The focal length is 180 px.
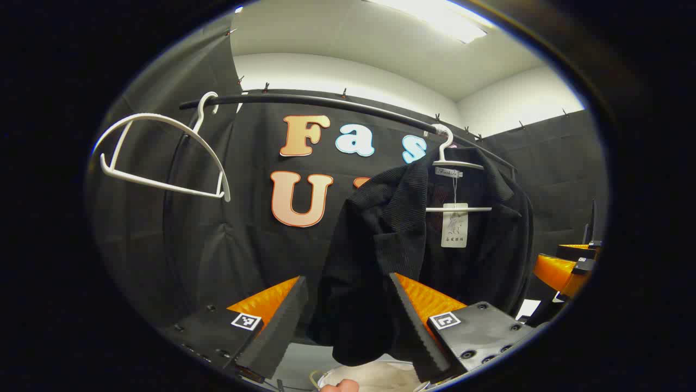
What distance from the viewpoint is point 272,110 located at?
0.860m

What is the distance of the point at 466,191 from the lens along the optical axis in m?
0.270

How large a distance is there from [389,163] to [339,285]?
0.806 m

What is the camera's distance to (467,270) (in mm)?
231

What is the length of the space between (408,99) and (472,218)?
1.744m

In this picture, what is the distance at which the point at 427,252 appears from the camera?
278 mm

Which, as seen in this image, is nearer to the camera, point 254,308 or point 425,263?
point 254,308

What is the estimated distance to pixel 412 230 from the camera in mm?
259

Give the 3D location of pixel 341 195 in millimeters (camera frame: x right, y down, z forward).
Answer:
(-25, -12, 862)

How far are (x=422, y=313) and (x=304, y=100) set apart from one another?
339mm

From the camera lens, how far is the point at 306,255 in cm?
81.4

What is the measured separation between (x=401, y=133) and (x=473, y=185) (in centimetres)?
84.1

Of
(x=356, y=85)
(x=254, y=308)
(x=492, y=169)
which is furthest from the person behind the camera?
(x=356, y=85)

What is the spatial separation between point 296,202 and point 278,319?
2.588ft

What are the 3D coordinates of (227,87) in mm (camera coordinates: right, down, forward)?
(-674, -702, 607)

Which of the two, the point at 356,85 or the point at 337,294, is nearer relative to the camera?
the point at 337,294

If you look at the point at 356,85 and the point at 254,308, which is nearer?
the point at 254,308

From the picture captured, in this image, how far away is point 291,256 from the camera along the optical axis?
0.808 meters

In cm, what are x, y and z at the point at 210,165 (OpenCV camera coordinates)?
(-65.3, -17.5, 63.5)

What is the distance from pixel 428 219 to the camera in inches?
11.30

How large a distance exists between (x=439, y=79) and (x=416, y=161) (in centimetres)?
217.9

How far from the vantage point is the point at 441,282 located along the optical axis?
0.843 feet

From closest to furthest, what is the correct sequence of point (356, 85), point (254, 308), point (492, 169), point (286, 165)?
point (254, 308)
point (492, 169)
point (286, 165)
point (356, 85)
